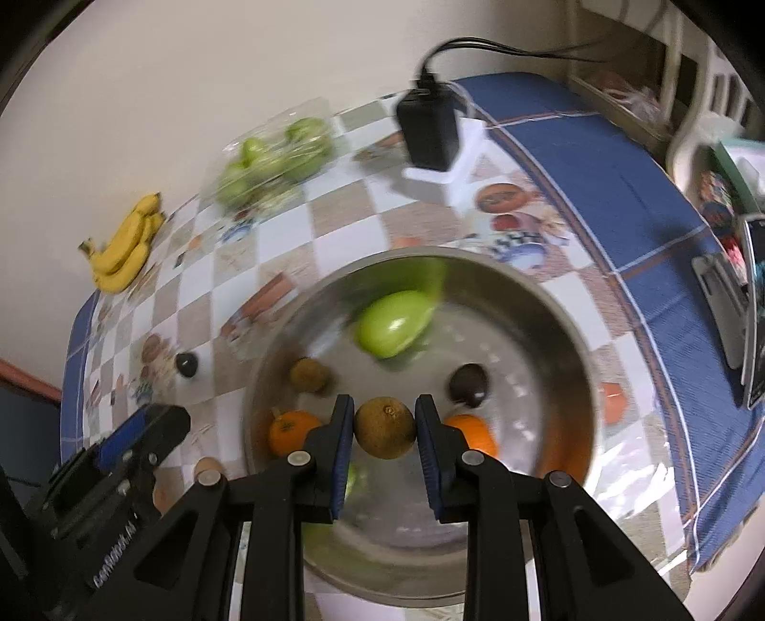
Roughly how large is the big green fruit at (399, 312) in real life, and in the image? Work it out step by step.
Real span ≈ 5.2 cm
Edges: (366, 351), (419, 291)
Apparent span = sqrt((419 - 366)^2 + (351 - 291)^2) = 80 px
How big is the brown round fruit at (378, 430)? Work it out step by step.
Real span ≈ 2.4 cm
Edges: (358, 441), (411, 414)
Apparent span = sqrt((411 - 358)^2 + (441 - 414)^2) = 59 px
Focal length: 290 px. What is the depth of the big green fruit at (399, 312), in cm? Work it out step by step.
Distance from the camera = focal length * real span / apparent span = 290 * 5.2 / 80 = 18.9 cm
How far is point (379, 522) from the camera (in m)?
0.17
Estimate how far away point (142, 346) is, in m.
0.30
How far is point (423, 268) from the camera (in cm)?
19.6
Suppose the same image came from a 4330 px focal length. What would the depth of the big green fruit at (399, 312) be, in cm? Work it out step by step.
Distance from the camera = focal length * real span / apparent span = 4330 * 5.2 / 80 = 281.4 cm
